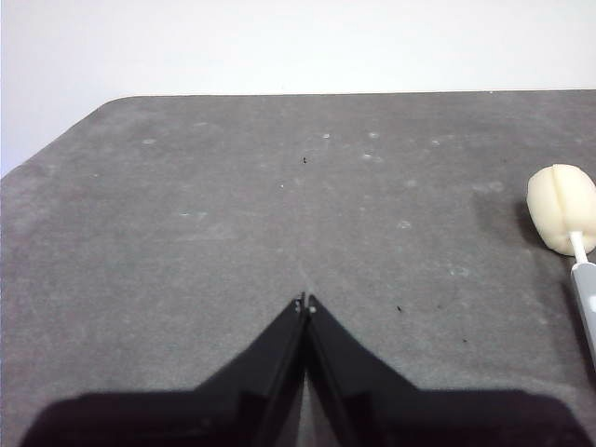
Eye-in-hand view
Q1. Less than 100 millimetres between the lens and the spot at pixel (447, 315)?
a) No
b) Yes
A1. a) No

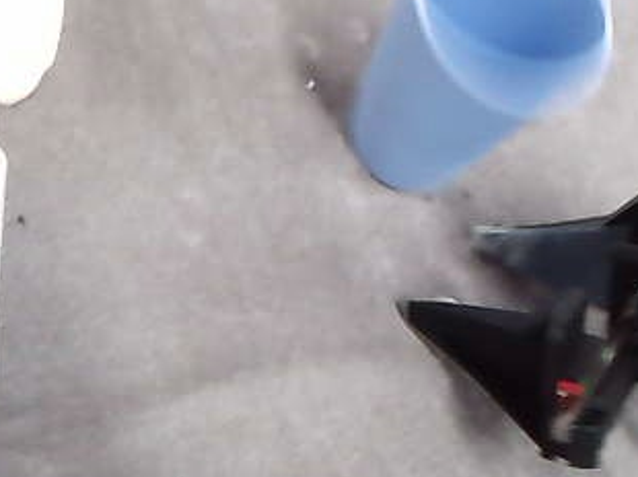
Q2. Less than 600 millimetres between the lens and the spot at pixel (540, 432)?
a) No
b) Yes
A2. b) Yes

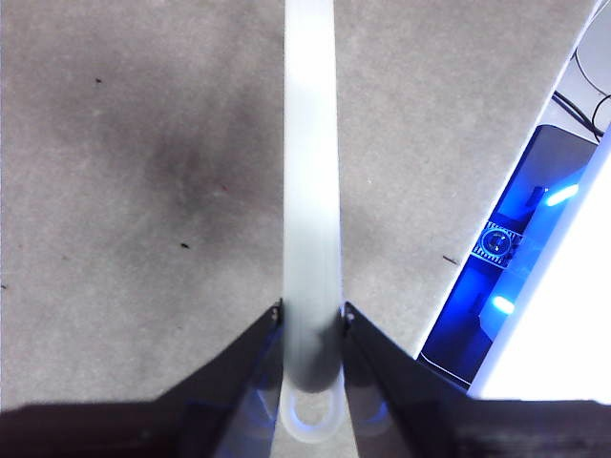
Q3. Less than 100 millimetres between the lens and the spot at pixel (388, 234)?
a) Yes
b) No
A3. b) No

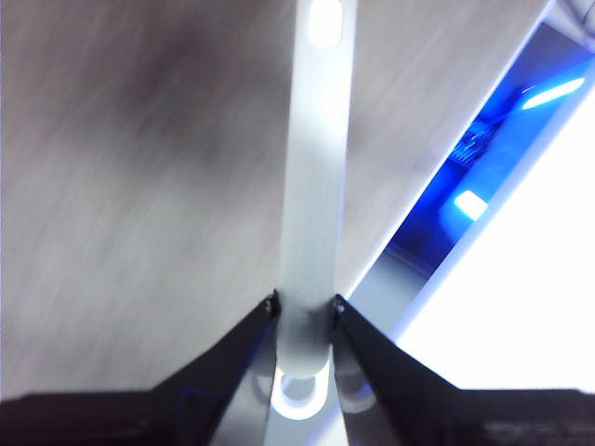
Q4. Less than 30 millimetres between the lens and the spot at pixel (234, 382)?
a) Yes
b) No
A4. b) No

